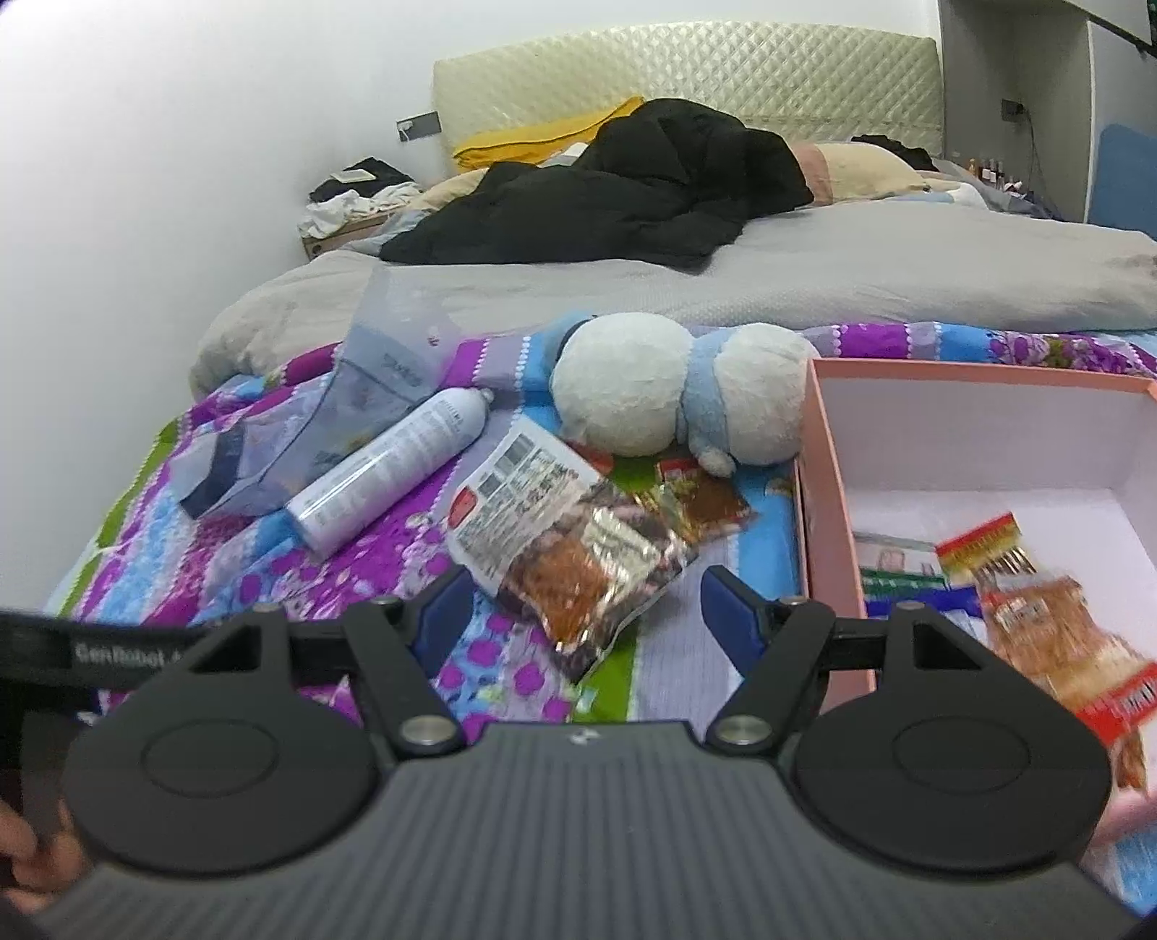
Looking at the white spray can at pixel x=343, y=500 and the pink box at pixel x=925, y=452, what sits nearer the lens is the pink box.
From the image, the width of the white spray can at pixel x=343, y=500 is estimated at 5.5 cm.
The straight-line distance between the white spray can at pixel x=343, y=500 and the pink box at pixel x=925, y=452 is 46.7 cm.
